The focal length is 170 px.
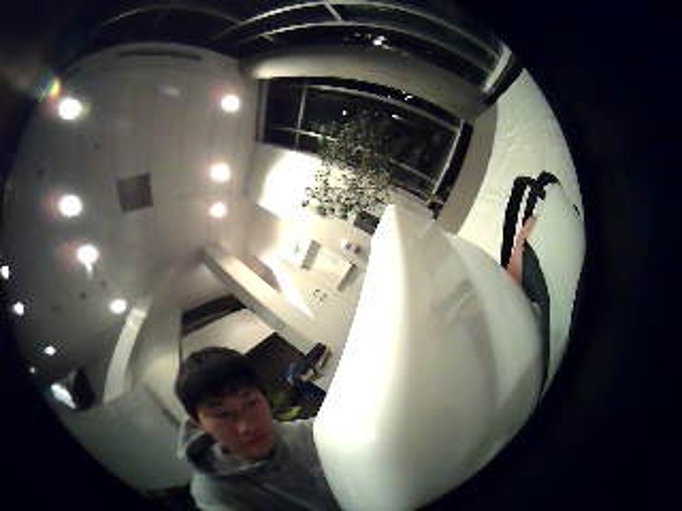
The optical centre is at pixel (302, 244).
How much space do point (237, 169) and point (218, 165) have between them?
506 millimetres

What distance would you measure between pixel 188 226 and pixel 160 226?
610 mm

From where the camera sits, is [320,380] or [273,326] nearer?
[320,380]

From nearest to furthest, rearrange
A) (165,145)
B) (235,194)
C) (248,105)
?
(165,145) → (248,105) → (235,194)

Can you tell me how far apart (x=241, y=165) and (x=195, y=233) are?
6.081 feet

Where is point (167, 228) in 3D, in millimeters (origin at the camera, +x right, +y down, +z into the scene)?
(-2657, -299, 2654)

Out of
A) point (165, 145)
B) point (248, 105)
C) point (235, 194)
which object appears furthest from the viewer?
point (235, 194)

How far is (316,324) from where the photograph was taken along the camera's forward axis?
264.8 centimetres

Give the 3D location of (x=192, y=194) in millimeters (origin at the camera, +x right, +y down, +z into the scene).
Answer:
(-2156, -974, 2795)

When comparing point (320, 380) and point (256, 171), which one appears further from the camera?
point (256, 171)

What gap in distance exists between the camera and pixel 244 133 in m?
2.921

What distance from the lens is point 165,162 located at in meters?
2.027

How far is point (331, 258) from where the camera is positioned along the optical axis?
10.827 ft

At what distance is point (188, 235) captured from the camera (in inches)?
123.67

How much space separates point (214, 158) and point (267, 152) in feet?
3.589

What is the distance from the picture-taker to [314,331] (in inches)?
99.87

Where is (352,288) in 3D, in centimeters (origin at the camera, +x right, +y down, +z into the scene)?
(103.4, 91.8, 324.9)

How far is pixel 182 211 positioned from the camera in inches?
109.25

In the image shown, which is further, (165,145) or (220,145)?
(220,145)

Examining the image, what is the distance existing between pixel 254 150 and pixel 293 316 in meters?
3.544

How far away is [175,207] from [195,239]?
0.934m

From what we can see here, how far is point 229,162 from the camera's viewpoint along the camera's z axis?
10.085 feet

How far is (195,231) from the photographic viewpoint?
3.236 metres
